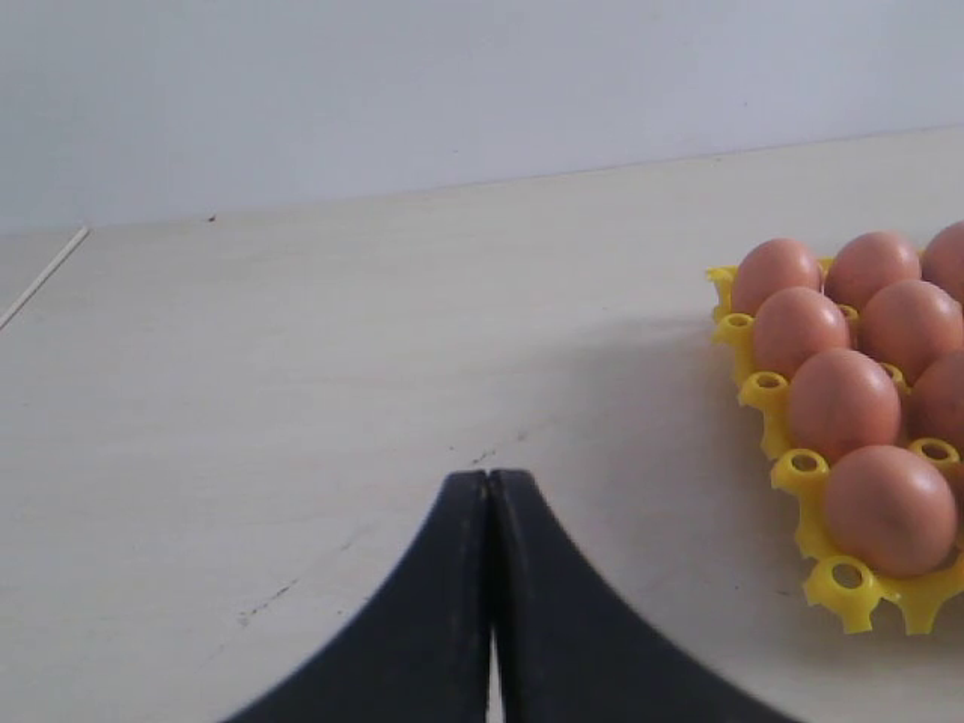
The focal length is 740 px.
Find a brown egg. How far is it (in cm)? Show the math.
Pixel: (889, 500)
Opposite edges: (864, 562), (918, 456)
Span in the image = √((918 − 864)² + (562 − 456)²) = 119 px
True span ≈ 4.1 cm
Depth = focal length × true span / span in the image = 740 × 4.1 / 119 = 25.5 cm
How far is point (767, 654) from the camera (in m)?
0.27
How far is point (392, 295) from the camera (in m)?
0.52
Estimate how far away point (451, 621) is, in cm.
7.5
